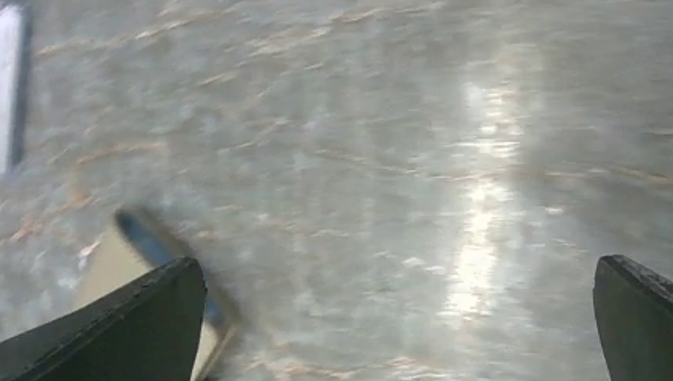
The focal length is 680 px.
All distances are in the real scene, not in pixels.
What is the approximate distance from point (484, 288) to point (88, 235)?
205mm

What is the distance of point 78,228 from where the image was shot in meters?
0.342

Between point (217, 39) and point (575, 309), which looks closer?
point (575, 309)

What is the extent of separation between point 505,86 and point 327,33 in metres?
0.070

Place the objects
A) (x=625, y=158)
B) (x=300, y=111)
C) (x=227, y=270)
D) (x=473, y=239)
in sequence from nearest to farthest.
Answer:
(x=625, y=158), (x=473, y=239), (x=300, y=111), (x=227, y=270)

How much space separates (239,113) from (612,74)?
0.473 ft

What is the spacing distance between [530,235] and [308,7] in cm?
11.4

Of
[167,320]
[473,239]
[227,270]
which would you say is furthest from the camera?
[227,270]

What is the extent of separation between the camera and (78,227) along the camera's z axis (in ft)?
1.122

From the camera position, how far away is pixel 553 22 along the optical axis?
0.197 meters

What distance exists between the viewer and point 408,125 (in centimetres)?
23.0

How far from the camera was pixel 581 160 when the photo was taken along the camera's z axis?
0.198m

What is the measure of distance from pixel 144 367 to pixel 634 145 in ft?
0.474

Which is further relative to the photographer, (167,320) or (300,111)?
(300,111)

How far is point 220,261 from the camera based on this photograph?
0.952 ft

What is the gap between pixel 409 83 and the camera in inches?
8.95

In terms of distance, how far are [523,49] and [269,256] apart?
0.131 meters

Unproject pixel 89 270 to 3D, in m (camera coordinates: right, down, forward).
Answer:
(-0.113, 0.037, 0.325)

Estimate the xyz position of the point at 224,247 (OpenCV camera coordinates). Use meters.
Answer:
(-0.046, 0.024, 0.288)

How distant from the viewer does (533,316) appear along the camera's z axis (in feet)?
0.702

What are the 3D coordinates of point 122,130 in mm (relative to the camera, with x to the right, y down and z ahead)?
(-95, -27, 313)

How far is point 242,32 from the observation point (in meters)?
0.265
